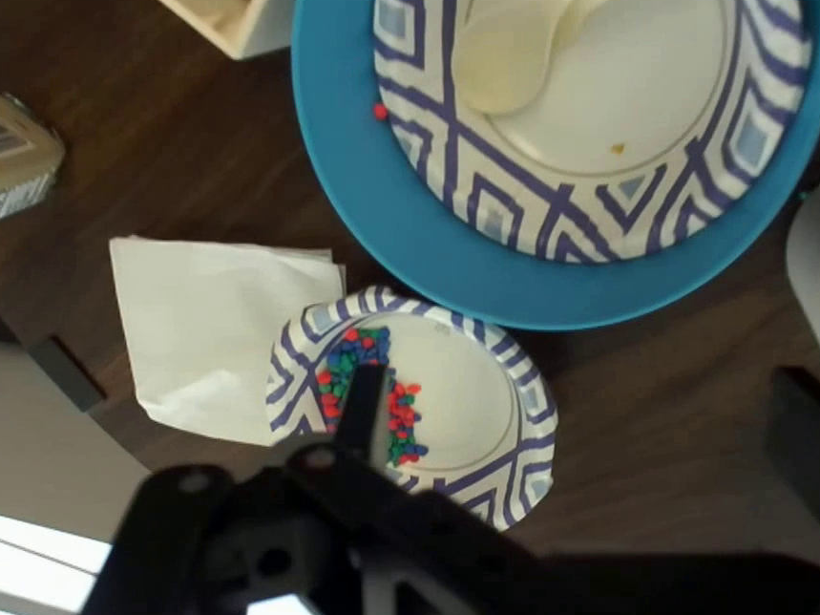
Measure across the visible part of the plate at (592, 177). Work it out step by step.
Actual size ≈ 14.2 cm
Edge pixels: (390, 116), (792, 116)
Size in the image = 792 - 390 = 402 px
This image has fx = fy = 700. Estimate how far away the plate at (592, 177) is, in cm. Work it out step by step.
Distance from the camera = focal length * actual size / size in the image = 700 * 14.2 / 402 = 24.7 cm
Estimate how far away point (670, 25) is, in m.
0.23
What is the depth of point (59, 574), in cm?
86.7
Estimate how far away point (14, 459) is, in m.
0.92
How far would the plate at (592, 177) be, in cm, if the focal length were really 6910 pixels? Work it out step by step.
Distance from the camera = focal length * actual size / size in the image = 6910 * 14.2 / 402 = 244.1 cm
